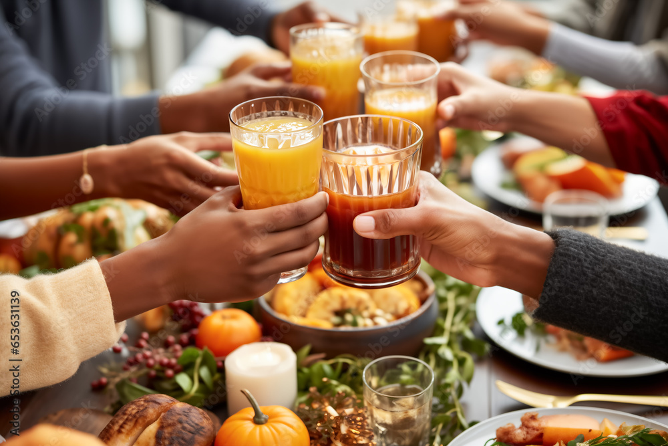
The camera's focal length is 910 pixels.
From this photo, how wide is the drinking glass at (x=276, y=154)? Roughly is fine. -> 72 mm.
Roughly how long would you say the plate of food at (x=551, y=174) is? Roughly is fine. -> 246 mm.
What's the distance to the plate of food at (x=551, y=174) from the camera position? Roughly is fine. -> 1203 mm.
